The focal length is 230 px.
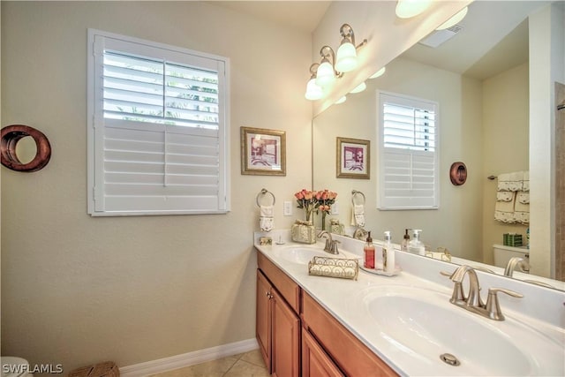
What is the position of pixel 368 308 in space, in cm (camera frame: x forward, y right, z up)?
(82, 31, -43)

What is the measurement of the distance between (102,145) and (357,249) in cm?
182

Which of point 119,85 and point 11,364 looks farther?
point 119,85

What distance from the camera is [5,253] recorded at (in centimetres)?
132

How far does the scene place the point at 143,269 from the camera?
1.58 metres

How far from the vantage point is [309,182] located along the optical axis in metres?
2.05

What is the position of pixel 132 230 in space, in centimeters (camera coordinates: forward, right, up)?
(155, -103, -29)

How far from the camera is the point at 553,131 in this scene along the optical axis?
71cm

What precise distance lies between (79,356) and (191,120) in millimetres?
1708

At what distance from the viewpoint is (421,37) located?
1.08 meters

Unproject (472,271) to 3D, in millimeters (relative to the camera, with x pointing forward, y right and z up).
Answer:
(766, 644, -281)

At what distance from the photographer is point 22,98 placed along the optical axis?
1.35 m

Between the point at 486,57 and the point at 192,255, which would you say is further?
the point at 192,255

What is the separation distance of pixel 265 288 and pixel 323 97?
159 centimetres

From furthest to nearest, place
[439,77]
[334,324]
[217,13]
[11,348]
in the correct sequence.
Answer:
[217,13] > [11,348] > [439,77] > [334,324]

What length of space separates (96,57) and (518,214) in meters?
2.35

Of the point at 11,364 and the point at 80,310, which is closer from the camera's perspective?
the point at 11,364

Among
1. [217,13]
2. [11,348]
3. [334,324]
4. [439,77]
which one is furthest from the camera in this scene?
[217,13]

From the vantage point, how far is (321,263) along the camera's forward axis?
1.14m

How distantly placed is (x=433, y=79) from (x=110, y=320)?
239cm

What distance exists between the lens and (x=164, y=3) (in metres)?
1.66

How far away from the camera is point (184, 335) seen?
1.67 m

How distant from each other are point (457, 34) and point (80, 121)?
83.1 inches
